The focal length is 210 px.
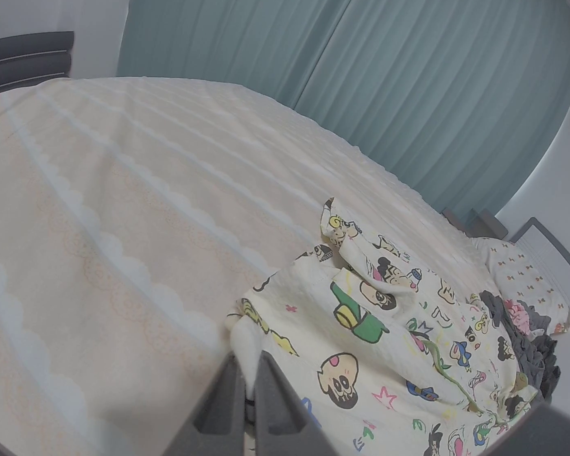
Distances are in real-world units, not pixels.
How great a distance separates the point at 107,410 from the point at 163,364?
0.121ft

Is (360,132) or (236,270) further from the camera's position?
(360,132)

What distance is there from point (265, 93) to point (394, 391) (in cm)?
154.9

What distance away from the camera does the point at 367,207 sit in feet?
1.333

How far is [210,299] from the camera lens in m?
0.127

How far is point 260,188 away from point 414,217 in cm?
50.3

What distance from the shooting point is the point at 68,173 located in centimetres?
12.9

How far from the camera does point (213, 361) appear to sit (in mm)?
98

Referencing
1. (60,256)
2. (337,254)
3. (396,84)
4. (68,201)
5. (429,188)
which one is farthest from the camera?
(429,188)

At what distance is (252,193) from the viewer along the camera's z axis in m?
0.246

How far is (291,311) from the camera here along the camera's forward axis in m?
0.127

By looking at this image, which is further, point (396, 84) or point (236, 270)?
point (396, 84)

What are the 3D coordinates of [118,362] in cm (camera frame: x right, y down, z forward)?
(-8.0, 6.7, 7.1)

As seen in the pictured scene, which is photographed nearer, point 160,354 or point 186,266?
point 160,354

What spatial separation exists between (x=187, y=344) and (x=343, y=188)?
1.269 feet

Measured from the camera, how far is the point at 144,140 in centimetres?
22.5

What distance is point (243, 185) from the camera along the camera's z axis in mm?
250

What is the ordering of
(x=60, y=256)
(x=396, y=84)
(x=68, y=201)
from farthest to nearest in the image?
(x=396, y=84) → (x=68, y=201) → (x=60, y=256)

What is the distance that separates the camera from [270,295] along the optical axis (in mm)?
130

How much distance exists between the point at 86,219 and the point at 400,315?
290 millimetres

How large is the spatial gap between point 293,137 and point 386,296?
48.0 cm

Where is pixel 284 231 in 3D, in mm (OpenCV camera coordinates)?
(0, 3, 221)

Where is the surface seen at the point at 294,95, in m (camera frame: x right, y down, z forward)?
(0.086, -0.852, 1.258)
